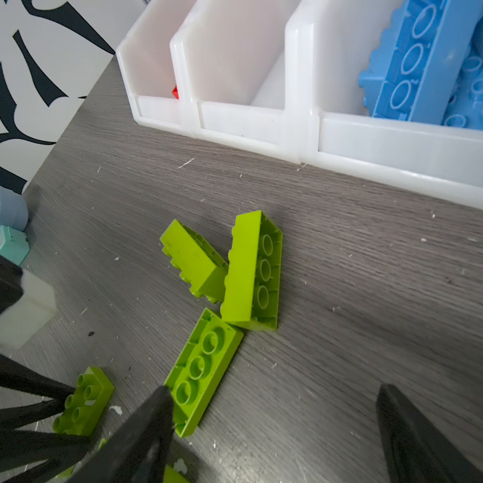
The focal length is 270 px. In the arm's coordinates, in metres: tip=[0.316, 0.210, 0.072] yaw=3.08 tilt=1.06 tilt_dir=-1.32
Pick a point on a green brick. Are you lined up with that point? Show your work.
Green brick: pixel (252, 282)
Going straight down, the gripper lands at: (329, 400)
Offset right in the image ≈ -0.027 m
Offset up in the image ≈ 0.053 m
Image right, in the arm's axes = (cos(yaw), sin(yaw)) = (cos(3.08), sin(3.08)) = (-0.998, 0.062)
Image up, in the arm's axes = (-sin(yaw), cos(yaw)) = (-0.062, -0.998)
Move = offset right × image right + offset up × image up = -0.027 × (-0.998, 0.062) + 0.053 × (-0.062, -0.998) = (0.024, -0.055) m
Target = tip + move = (0.316, 0.210) + (0.024, -0.055) = (0.340, 0.155) m
Length of the move = √(0.024² + (-0.055)²) = 0.060 m
Lined up (within 0.02 m)? 0.060 ≥ 0.02, so no
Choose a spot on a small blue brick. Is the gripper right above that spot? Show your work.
Small blue brick: pixel (477, 109)
Going straight down, the gripper lands at: (329, 400)
Offset right in the image ≈ 0.100 m
Offset up in the image ≈ 0.118 m
Image right, in the arm's axes = (cos(yaw), sin(yaw)) = (cos(3.08), sin(3.08)) = (-0.998, 0.062)
Image up, in the arm's axes = (-sin(yaw), cos(yaw)) = (-0.062, -0.998)
Move = offset right × image right + offset up × image up = 0.100 × (-0.998, 0.062) + 0.118 × (-0.062, -0.998) = (-0.107, -0.112) m
Target = tip + move = (0.316, 0.210) + (-0.107, -0.112) = (0.209, 0.098) m
Length of the move = √((-0.107)² + (-0.112)²) = 0.155 m
Lined up (within 0.02 m)? 0.155 ≥ 0.02, so no
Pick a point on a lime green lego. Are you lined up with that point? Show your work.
Lime green lego: pixel (193, 379)
Going straight down, the gripper lands at: (329, 400)
Offset right in the image ≈ -0.085 m
Offset up in the image ≈ 0.012 m
Image right, in the arm's axes = (cos(yaw), sin(yaw)) = (cos(3.08), sin(3.08)) = (-0.998, 0.062)
Image up, in the arm's axes = (-sin(yaw), cos(yaw)) = (-0.062, -0.998)
Move = offset right × image right + offset up × image up = -0.085 × (-0.998, 0.062) + 0.012 × (-0.062, -0.998) = (0.084, -0.017) m
Target = tip + move = (0.316, 0.210) + (0.084, -0.017) = (0.400, 0.193) m
Length of the move = √(0.084² + (-0.017)²) = 0.086 m
Lined up (within 0.02 m)? 0.086 ≥ 0.02, so no
